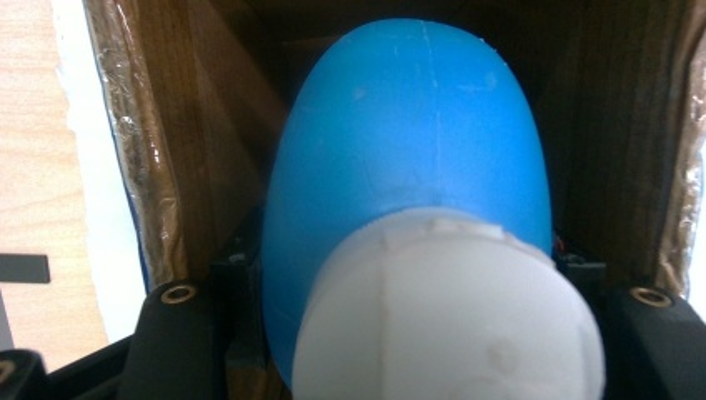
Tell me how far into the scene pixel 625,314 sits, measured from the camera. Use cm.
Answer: About 7.2 cm.
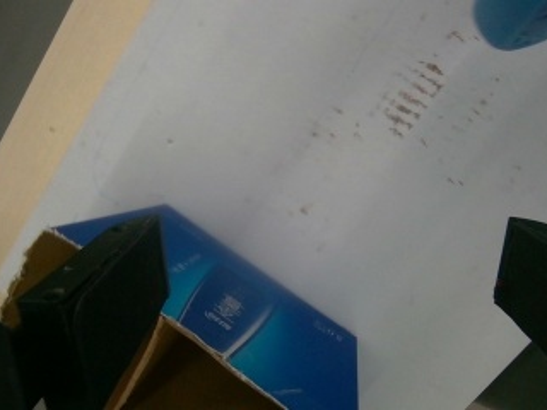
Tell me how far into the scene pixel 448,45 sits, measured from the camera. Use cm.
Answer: About 33.0 cm.
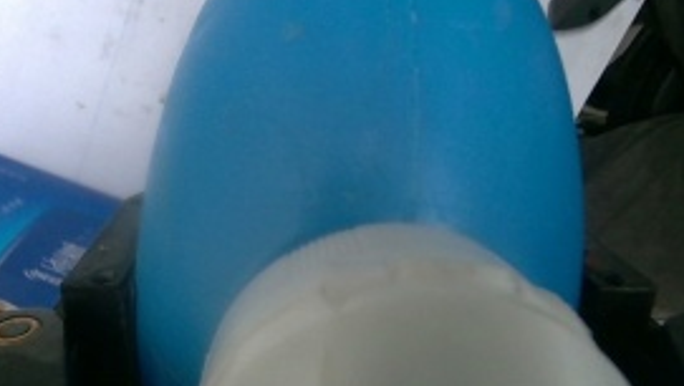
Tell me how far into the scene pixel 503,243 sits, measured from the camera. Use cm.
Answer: About 7.9 cm.
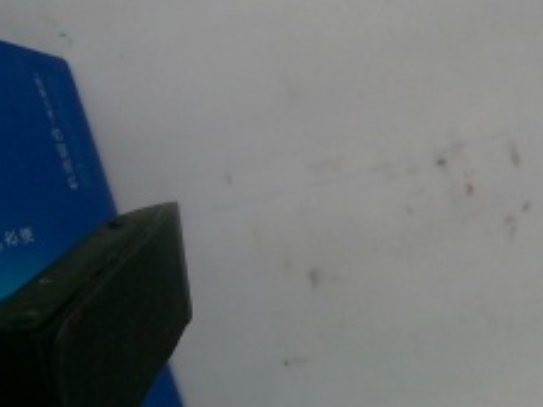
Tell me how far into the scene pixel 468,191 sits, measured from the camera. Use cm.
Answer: About 22.1 cm.
